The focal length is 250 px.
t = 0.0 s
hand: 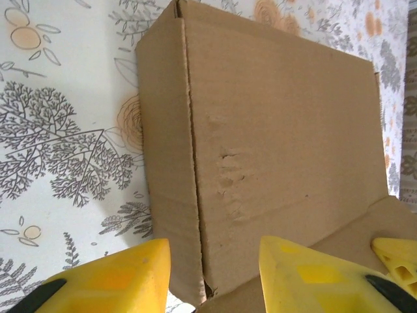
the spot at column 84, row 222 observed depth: 0.151 m.
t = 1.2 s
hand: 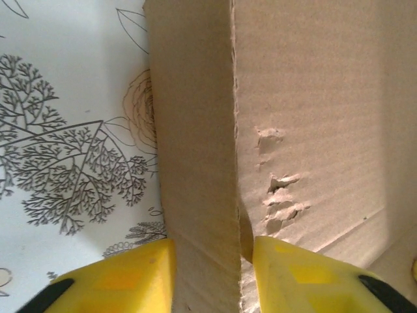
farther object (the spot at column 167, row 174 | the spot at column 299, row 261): The spot at column 167, row 174.
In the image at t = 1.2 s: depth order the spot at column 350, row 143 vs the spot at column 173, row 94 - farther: The spot at column 350, row 143.
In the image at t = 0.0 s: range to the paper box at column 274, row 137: 0.171 m.
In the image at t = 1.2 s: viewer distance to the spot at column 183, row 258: 0.117 m.
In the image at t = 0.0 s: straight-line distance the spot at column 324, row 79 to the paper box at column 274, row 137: 0.091 m.
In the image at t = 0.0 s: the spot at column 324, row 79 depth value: 0.218 m.
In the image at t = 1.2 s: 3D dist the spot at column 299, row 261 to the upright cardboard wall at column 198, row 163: 0.047 m.
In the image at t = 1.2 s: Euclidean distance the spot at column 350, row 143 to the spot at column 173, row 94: 0.114 m.
